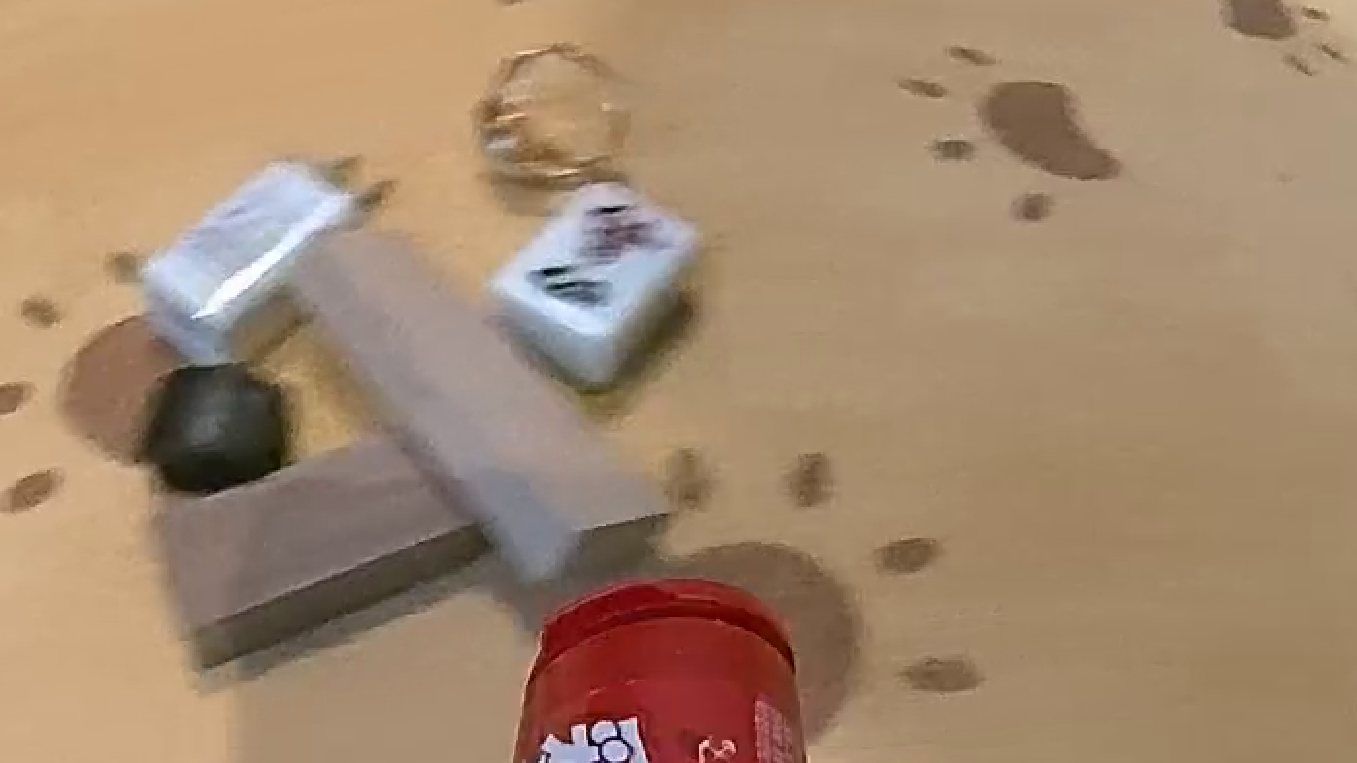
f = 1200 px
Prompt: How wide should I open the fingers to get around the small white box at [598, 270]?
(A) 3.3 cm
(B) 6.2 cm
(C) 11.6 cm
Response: A

